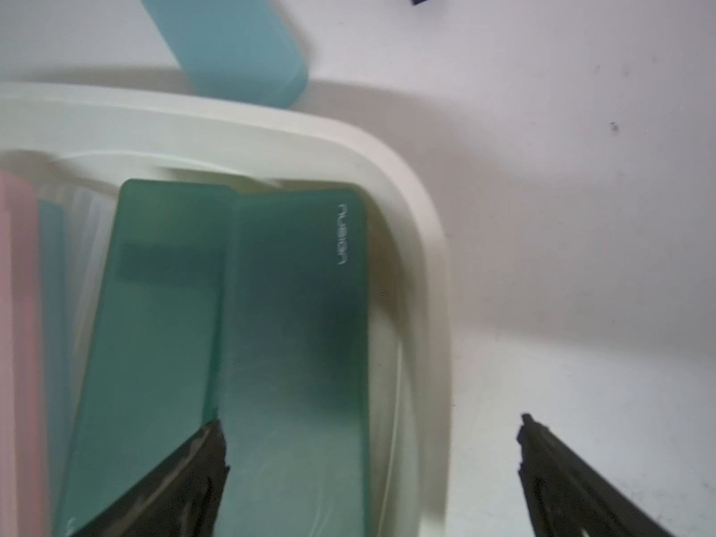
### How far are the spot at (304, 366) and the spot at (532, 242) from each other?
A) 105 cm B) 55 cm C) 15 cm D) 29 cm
C

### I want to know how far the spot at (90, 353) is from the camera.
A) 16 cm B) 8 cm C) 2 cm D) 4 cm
A

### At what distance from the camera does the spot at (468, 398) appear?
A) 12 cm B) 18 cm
B

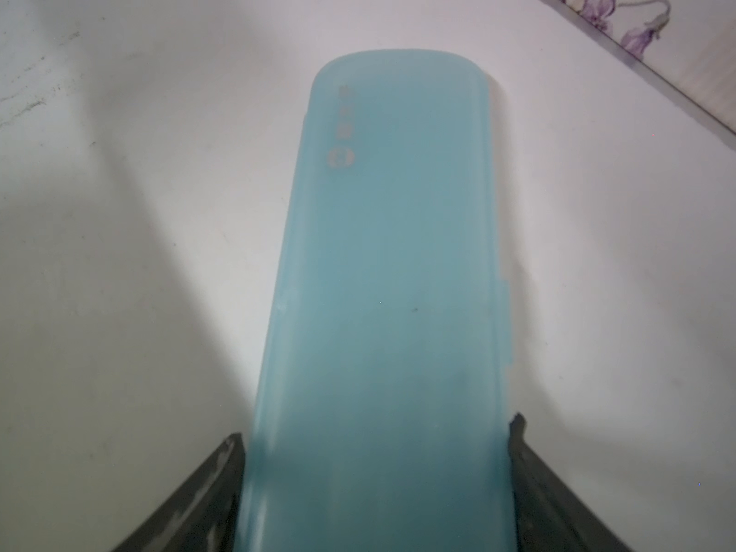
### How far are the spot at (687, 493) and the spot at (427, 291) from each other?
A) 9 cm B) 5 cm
A

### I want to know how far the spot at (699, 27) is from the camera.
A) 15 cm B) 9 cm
A

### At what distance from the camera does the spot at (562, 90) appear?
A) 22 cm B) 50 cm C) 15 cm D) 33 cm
C

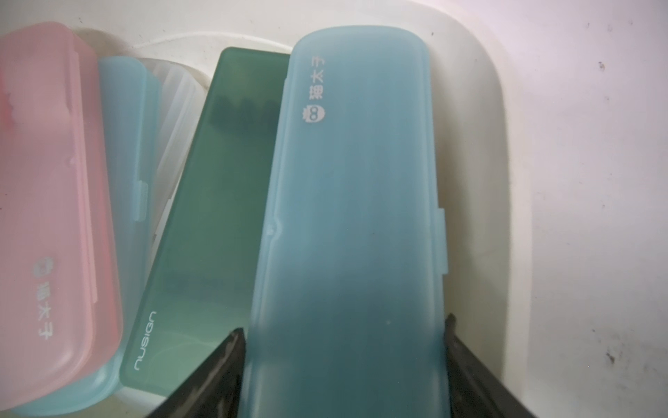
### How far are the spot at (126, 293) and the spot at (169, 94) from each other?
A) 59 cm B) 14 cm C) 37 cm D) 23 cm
B

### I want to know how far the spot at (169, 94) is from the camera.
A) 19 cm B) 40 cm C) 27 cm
A

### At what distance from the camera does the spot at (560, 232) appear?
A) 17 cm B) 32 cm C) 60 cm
A

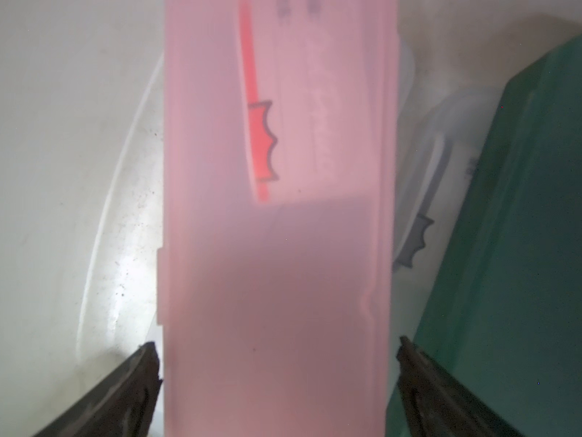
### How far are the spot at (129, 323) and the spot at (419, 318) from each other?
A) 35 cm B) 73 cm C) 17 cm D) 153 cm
C

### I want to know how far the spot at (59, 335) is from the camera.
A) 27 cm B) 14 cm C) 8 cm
B

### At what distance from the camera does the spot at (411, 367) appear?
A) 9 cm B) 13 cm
A

